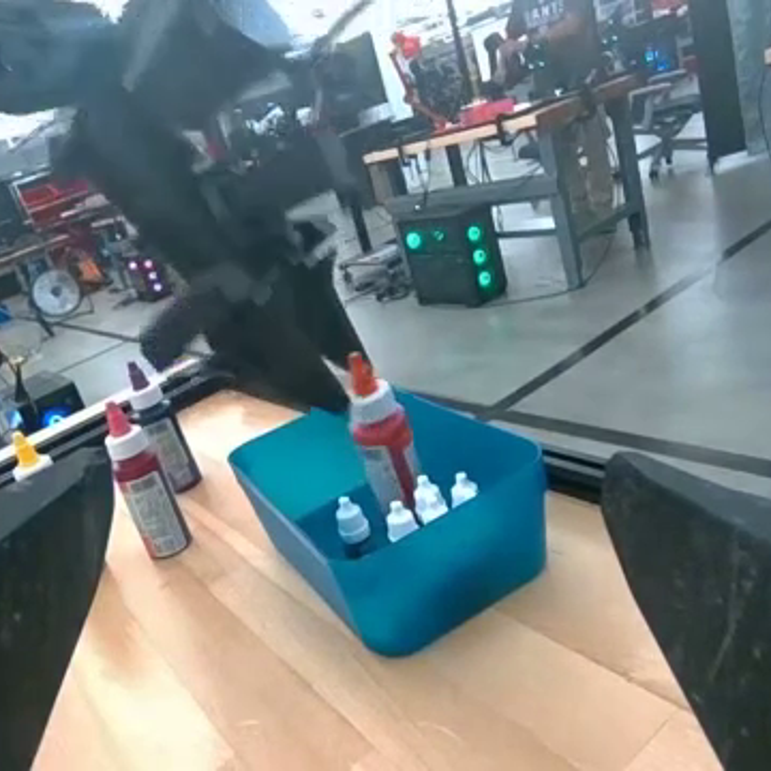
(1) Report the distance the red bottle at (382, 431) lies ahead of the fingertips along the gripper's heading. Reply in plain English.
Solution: The approach-axis offset between the TCP and the red bottle at (382, 431) is 251 millimeters.
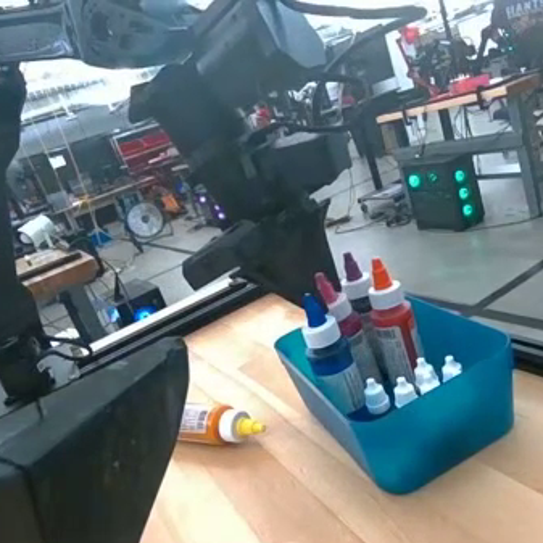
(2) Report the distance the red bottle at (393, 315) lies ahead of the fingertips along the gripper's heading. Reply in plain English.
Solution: The approach-axis offset between the TCP and the red bottle at (393, 315) is 263 millimeters.
